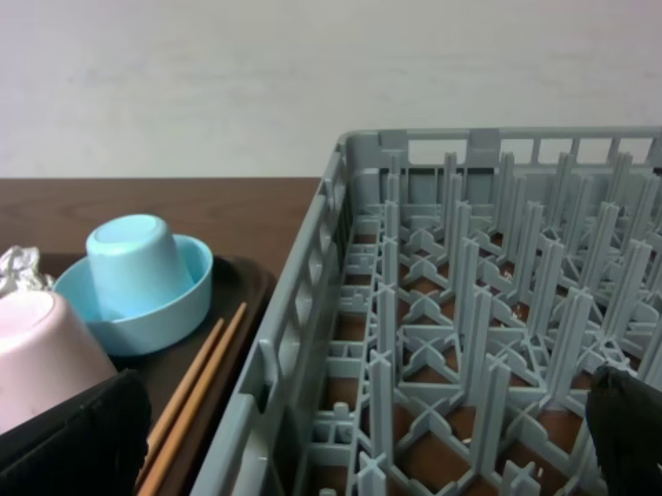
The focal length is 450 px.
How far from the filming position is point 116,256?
1.023 feet

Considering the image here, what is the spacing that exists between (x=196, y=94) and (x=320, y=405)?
1.457 feet

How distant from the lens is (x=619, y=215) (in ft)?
1.327

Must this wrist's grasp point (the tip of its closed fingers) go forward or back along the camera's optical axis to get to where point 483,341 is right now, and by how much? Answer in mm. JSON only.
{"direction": "forward", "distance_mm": 159}

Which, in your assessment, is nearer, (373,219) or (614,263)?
(614,263)

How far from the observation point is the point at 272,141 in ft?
1.940

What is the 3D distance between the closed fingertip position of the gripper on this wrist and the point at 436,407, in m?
0.189

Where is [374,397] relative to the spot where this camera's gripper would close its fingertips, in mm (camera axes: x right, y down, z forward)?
(16, 39, 125)

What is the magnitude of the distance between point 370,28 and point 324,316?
35.4cm

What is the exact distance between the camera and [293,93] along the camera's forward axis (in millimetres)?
554

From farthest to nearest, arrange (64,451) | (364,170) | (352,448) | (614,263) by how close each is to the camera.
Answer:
1. (364,170)
2. (614,263)
3. (352,448)
4. (64,451)

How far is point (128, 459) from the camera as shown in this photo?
91 millimetres

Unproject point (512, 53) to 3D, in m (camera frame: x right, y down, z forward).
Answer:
(0.204, -0.219, 0.486)

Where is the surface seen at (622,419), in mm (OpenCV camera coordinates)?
(55, 32, 80)

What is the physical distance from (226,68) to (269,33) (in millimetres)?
70

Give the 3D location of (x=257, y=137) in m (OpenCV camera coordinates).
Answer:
(-0.095, -0.145, 0.592)

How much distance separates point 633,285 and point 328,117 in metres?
0.391

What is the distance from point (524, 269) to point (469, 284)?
3.22 inches

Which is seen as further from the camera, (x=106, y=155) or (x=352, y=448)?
(x=106, y=155)

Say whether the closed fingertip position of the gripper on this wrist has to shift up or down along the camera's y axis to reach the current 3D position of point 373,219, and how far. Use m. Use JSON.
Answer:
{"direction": "up", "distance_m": 0.063}

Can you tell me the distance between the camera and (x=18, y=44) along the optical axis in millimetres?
579

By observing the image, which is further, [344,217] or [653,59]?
[653,59]

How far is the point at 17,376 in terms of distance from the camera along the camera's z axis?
0.247 metres

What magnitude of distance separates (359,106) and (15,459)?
53.0 centimetres

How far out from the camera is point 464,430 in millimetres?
261

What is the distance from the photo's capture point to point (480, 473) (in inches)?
9.16

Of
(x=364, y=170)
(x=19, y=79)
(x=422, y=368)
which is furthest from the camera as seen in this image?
(x=19, y=79)
